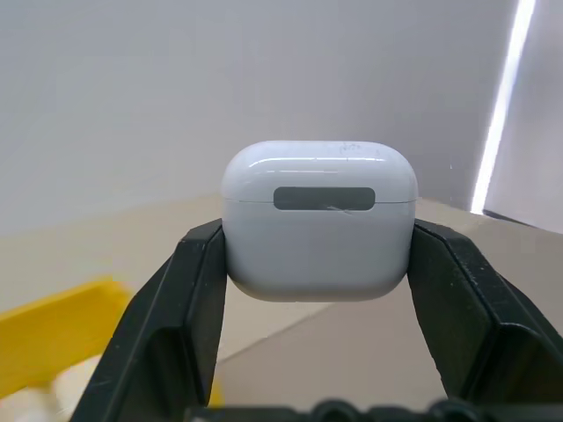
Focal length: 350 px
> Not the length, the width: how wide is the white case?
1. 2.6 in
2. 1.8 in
2
